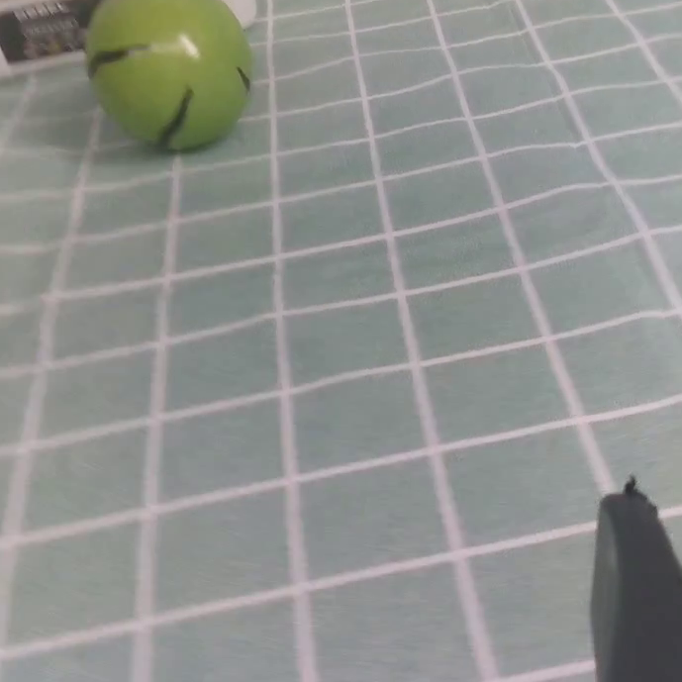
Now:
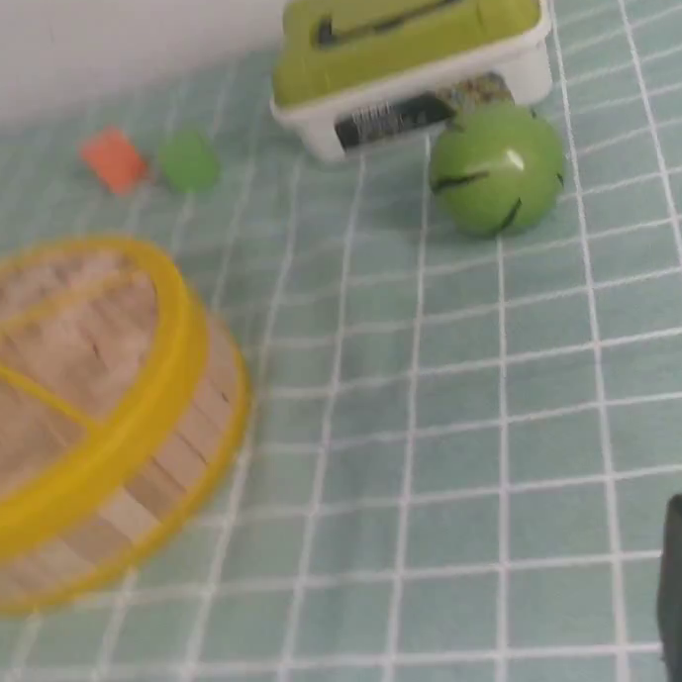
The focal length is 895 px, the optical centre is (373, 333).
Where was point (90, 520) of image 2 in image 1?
out of view
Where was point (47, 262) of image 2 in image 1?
out of view
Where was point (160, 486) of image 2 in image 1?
out of view
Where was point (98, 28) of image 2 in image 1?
out of view
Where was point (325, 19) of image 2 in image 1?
out of view
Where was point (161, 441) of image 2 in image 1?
out of view
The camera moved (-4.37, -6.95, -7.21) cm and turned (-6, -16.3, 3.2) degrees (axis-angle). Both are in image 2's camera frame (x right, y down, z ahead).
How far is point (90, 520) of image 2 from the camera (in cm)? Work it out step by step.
Match in image 1: out of view, so can't triangulate
Estimated depth ≈ 36.9 cm
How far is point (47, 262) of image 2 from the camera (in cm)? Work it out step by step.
Match in image 1: out of view, so can't triangulate
Estimated depth ≈ 45.6 cm
